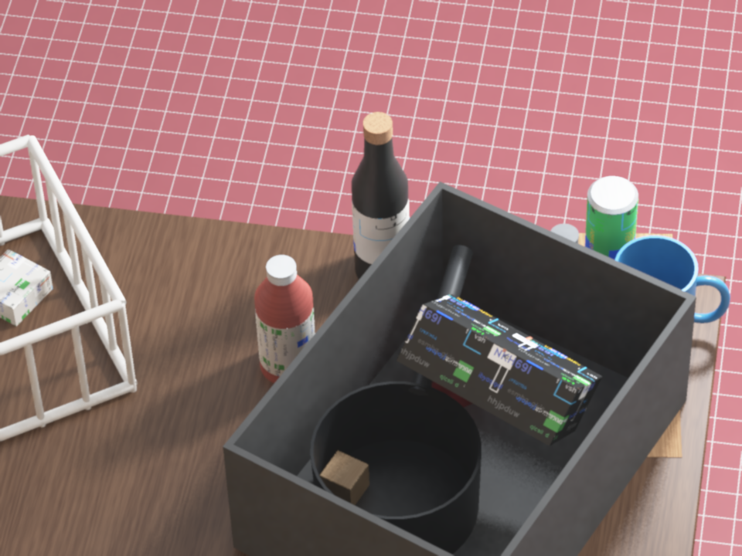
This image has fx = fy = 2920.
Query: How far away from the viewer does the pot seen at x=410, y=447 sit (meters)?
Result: About 3.01 meters.
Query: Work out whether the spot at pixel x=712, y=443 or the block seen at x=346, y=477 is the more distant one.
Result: It would be the spot at pixel x=712, y=443.
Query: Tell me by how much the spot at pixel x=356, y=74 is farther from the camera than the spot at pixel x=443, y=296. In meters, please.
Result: By about 1.24 meters.
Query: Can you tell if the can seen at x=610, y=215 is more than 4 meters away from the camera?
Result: no
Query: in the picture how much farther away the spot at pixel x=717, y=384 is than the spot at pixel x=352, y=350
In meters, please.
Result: About 0.87 meters.
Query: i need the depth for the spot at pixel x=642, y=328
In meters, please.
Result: 2.99 meters, roughly.
